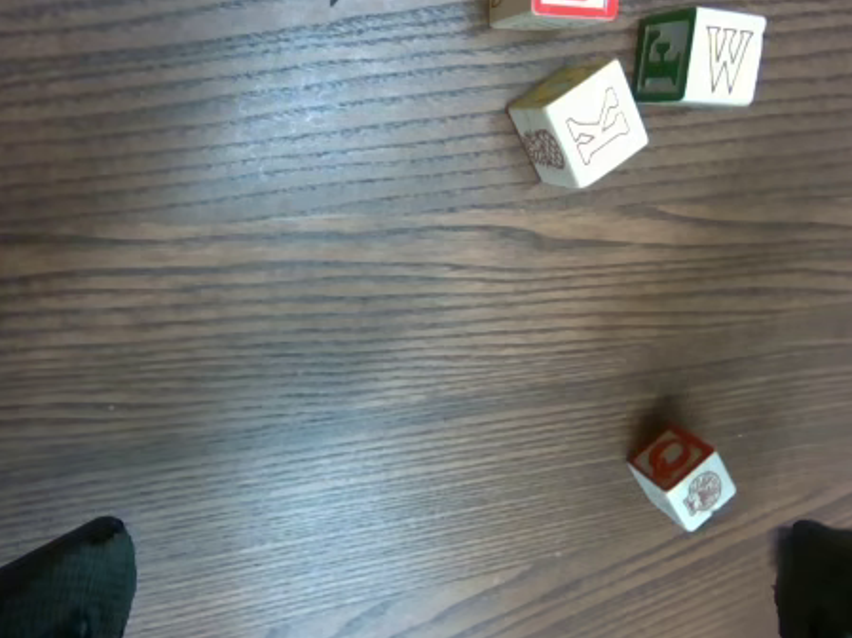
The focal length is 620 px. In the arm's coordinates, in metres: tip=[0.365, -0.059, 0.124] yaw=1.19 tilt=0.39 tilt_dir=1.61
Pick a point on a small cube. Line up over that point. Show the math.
Small cube: at (699, 42)
Spot straight below the gripper: (308, 324)
Offset right in the picture ≈ 0.127 m
Offset up in the picture ≈ 0.094 m
Picture right, in the arm's axes = (cos(yaw), sin(yaw)) = (cos(1.19), sin(1.19)) = (0.372, 0.928)
Picture up, in the arm's axes = (-sin(yaw), cos(yaw)) = (-0.928, 0.372)
Move = offset right · picture right + offset up · picture up = 0.127 · (0.372, 0.928) + 0.094 · (-0.928, 0.372) = (-0.040, 0.153) m
New position = tip + move = (0.365, -0.059) + (-0.040, 0.153) = (0.325, 0.094) m
Length of the move = √((-0.040)² + 0.153²) = 0.158 m
Lined up to begin with (within 0.02 m)? 0.158 ≥ 0.02, so no
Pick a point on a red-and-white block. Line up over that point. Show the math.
Red-and-white block: at (678, 468)
Spot straight below the gripper: (308, 324)
Offset right in the picture ≈ 0.154 m
Offset up in the picture ≈ -0.074 m
Picture right, in the arm's axes = (cos(yaw), sin(yaw)) = (cos(1.19), sin(1.19)) = (0.372, 0.928)
Picture up, in the arm's axes = (-sin(yaw), cos(yaw)) = (-0.928, 0.372)
Move = offset right · picture right + offset up · picture up = 0.154 · (0.372, 0.928) + (-0.074) · (-0.928, 0.372) = (0.126, 0.115) m
New position = tip + move = (0.365, -0.059) + (0.126, 0.115) = (0.491, 0.056) m
Length of the move = √(0.126² + 0.115²) = 0.171 m
Lined up to begin with (within 0.02 m)? 0.171 ≥ 0.02, so no
